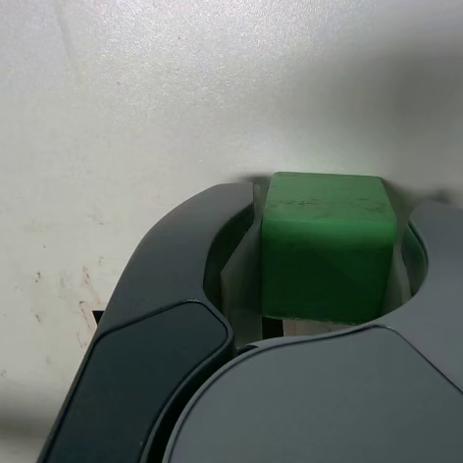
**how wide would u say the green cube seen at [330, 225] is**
37 mm

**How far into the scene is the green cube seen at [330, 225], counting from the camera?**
108 mm

